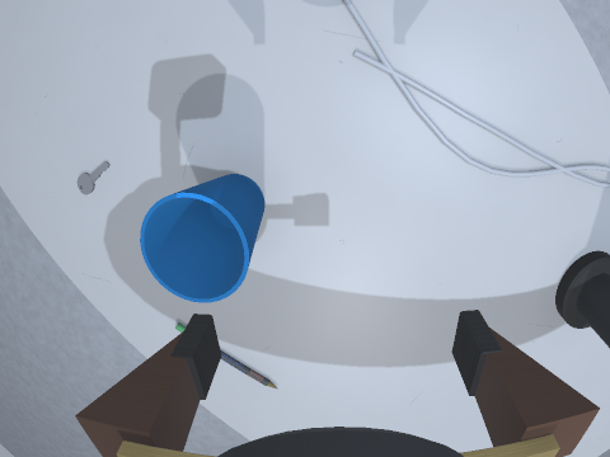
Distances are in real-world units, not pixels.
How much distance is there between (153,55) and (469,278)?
0.36 metres

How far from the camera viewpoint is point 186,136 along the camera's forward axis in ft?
0.98

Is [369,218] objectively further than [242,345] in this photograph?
No

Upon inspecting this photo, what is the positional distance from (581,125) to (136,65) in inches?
16.12

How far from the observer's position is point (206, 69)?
278 mm

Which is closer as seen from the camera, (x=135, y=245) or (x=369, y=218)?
(x=369, y=218)

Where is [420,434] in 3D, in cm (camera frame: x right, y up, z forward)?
(14.5, -27.2, 40.6)

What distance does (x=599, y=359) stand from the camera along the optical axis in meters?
0.35

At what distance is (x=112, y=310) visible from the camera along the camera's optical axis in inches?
14.85

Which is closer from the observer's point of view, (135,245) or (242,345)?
(135,245)

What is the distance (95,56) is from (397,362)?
435mm

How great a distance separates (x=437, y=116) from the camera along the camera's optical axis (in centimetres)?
27.3

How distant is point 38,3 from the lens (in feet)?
0.85

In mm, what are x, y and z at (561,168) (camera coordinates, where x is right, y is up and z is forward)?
(231, 56, 269)

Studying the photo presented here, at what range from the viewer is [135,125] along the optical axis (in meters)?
0.30

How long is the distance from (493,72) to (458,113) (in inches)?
1.95

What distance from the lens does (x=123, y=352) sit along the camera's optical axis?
1593mm
